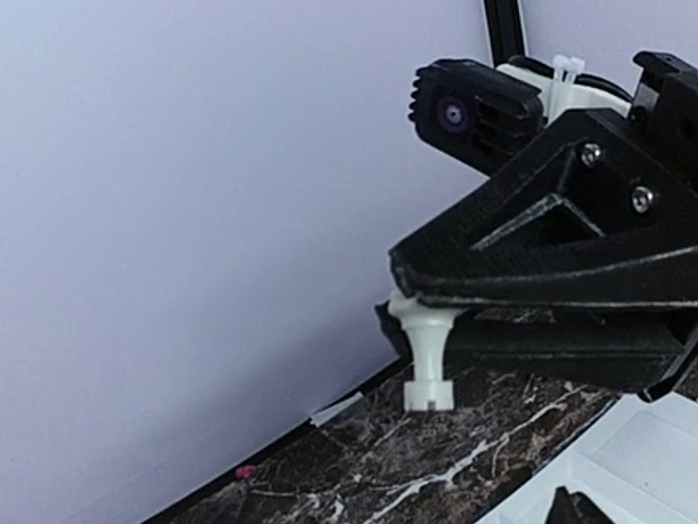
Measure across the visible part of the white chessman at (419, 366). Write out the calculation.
Real size ≈ 2.4 cm
Opposite edges: (416, 410), (425, 305)
Size in the image = √((425 − 416)² + (410 − 305)²) = 105 px
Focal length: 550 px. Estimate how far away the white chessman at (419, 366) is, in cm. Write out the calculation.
Distance from the camera = focal length × real size / size in the image = 550 × 2.4 / 105 = 12.6 cm
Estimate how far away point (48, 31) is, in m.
0.33
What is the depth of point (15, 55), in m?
0.32
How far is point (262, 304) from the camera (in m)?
0.50
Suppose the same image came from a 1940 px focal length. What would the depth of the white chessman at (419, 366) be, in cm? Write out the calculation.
Distance from the camera = focal length × real size / size in the image = 1940 × 2.4 / 105 = 44.3 cm
